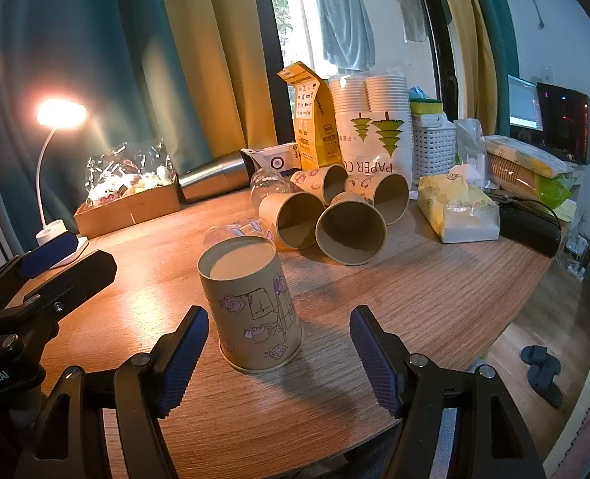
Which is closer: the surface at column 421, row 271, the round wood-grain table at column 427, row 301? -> The closer one is the round wood-grain table at column 427, row 301.
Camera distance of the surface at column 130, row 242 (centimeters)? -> 41.0 centimeters or so.
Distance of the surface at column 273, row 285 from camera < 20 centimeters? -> Yes.
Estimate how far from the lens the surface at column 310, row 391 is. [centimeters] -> 15.6 centimeters or so.
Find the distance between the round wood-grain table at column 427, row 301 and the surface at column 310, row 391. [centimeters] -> Roughly 13.5 centimeters.
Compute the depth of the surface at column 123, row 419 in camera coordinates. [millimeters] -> 43 millimeters, roughly.
